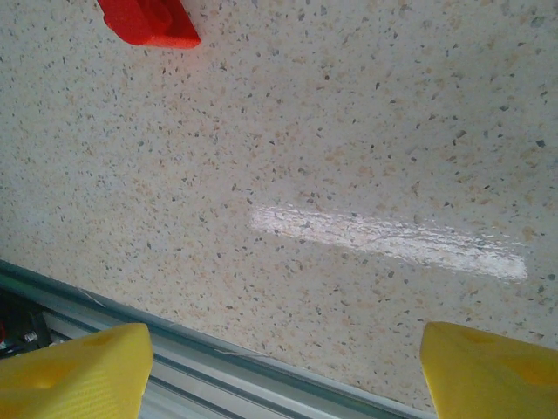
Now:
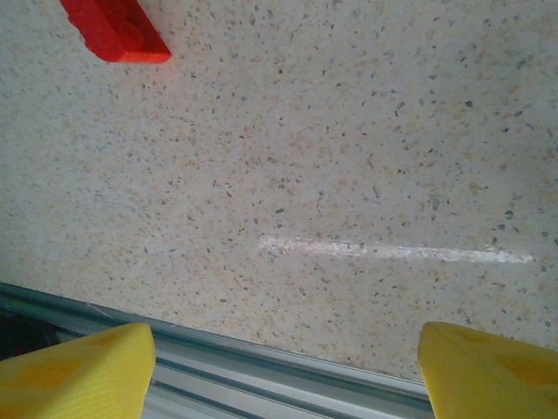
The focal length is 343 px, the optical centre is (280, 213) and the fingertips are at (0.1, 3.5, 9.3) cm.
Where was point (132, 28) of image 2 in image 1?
[160, 6]
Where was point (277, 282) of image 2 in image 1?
[291, 297]
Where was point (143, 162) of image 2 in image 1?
[155, 154]
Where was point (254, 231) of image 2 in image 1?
[273, 243]
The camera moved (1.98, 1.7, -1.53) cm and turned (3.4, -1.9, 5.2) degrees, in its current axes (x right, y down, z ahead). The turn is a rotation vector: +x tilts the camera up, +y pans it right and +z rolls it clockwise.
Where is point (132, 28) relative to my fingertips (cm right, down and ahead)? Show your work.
Same point in image 1: (160, 6)
Lens distortion: small
Without the rotation = (160, 6) rotated by (-3.4, 1.9, -5.2) degrees = (160, 46)
Disparity in x = 160 - 132 = 28 px
Pixels from centre = 160 - 280 = -120 px
Depth = (focal length · move right - pixels from centre · move ahead) / disparity = (343 · 1.98 - (-120) · (-1.53)) / 28 = (679.14 - 183.6) / 28 = 495.54 / 28 = 17.7 cm
Right of the camera ≈ -7.7 cm
Down from the camera ≈ -9.7 cm
From the fingertips = (right, down, depth) - fingertips = (-7.7, -9.7, 17.7) - (0.1, 3.5, 9.3) = (-7.8, -13.2, 8.4) cm
Between the fingers? no
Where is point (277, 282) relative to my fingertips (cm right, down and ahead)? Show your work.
Same point in image 1: (291, 297)
Lens distortion: small
Without the rotation = (291, 297) rotated by (-3.4, 1.9, -5.2) degrees = (311, 317)
Disparity in y = 317 - 282 = 35 px
Pixels from centre = 317 - 213 = 104 px
Depth = (focal length · move down - pixels from centre · move ahead) / disparity = (343 · 1.7 - 104 · (-1.53)) / 35 = (583.1 - (-159.12)) / 35 = 742.22 / 35 = 21.2 cm
Right of the camera = (x - centre x) · depth / focal length = (277 - 280) · 21.2 / 343 = -0.2 cm
Down from the camera = (y - centre y) · depth / focal length = (282 - 213) · 21.2 / 343 = 4.3 cm
From the fingertips = (right, down, depth) - fingertips = (-0.2, 4.3, 21.2) - (0.1, 3.5, 9.3) = (-0.3, 0.8, 11.9) cm
Between the fingers? no
